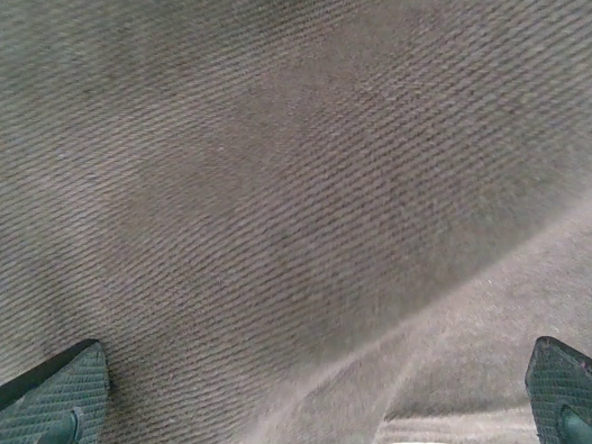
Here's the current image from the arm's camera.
closer: the surface at (451, 179) or the surface at (44, 327) ... The surface at (451, 179).
the surface at (456, 229) depth value ... 75 mm.
the surface at (91, 328) to the surface at (470, 404) dist ... 115 mm.
farther from lens, the surface at (470, 404) or the surface at (131, 143) ... The surface at (470, 404).
farthest of the surface at (409, 272) and the surface at (91, 328) ... The surface at (91, 328).
Euclidean the surface at (131, 143)–the surface at (44, 327) ... 47 mm.
